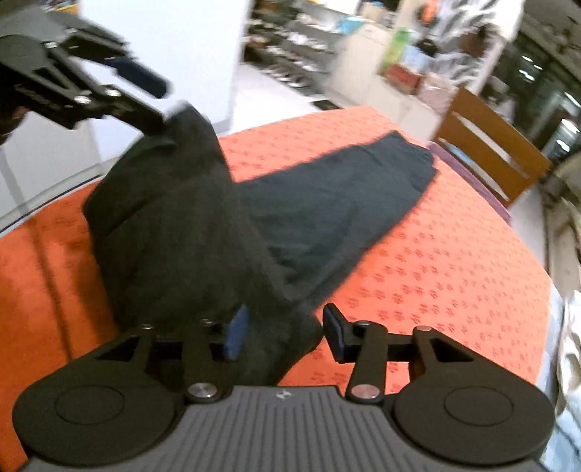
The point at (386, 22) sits 1.69 m from the camera.
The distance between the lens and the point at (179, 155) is 0.19 m.
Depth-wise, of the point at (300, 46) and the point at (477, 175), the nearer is the point at (477, 175).
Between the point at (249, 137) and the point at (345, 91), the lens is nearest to the point at (249, 137).
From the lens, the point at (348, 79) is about 2.18 m away.
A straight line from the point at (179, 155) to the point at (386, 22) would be 2.44 m long.
